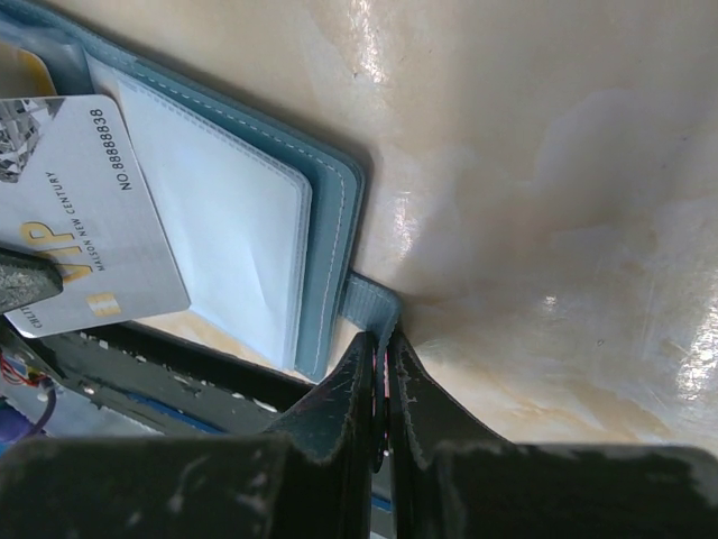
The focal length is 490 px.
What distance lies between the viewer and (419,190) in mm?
104

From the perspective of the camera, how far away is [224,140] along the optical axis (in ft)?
0.37

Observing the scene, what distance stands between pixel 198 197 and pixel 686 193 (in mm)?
111

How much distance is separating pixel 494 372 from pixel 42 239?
0.14m

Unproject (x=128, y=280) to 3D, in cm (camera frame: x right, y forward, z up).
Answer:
(-7.5, 16.5, -0.4)

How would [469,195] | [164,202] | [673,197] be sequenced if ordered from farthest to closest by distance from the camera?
[164,202] → [469,195] → [673,197]

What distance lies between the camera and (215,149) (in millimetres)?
115

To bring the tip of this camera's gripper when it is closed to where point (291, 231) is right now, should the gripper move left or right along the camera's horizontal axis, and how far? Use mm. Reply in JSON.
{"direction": "left", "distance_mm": 24}

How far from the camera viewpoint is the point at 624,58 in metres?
0.07

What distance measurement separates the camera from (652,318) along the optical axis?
0.317 feet

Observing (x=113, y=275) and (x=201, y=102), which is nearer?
(x=201, y=102)

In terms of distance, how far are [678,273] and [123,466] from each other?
94 millimetres

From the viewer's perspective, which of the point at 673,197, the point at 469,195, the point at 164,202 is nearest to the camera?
the point at 673,197

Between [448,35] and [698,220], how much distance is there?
0.05 meters

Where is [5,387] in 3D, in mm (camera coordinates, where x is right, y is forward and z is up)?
(-349, 502, -117)

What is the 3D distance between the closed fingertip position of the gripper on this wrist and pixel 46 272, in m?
0.10

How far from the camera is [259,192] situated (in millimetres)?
117

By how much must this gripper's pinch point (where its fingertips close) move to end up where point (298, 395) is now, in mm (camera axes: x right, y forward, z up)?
(-35, 80, -37)

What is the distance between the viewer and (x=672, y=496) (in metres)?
0.03

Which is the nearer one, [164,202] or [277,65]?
[277,65]

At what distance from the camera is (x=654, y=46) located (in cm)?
6.5

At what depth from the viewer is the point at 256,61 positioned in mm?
102

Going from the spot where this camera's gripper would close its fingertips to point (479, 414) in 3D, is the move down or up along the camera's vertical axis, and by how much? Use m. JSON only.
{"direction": "down", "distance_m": 0.026}

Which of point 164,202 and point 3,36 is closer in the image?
point 3,36

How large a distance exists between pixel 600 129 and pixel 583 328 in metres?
0.05

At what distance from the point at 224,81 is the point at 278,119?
15 millimetres

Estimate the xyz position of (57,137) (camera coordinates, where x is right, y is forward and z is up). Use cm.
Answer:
(-7.5, 12.6, 3.3)
